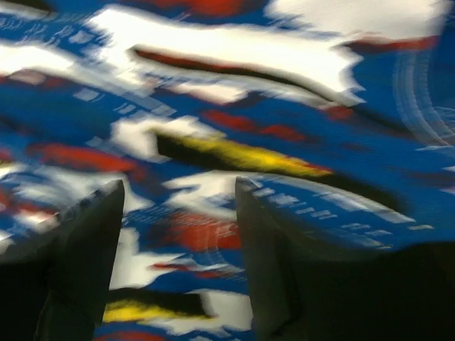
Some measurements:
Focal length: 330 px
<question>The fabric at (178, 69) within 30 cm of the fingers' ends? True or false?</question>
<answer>True</answer>
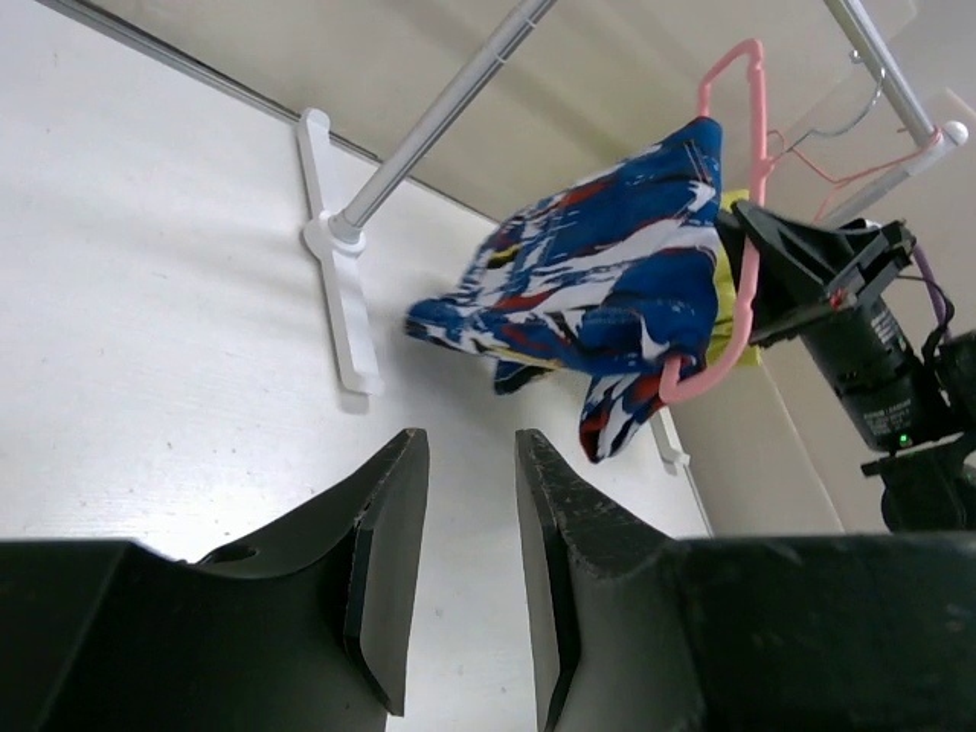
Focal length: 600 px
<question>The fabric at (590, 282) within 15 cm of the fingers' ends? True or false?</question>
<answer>False</answer>
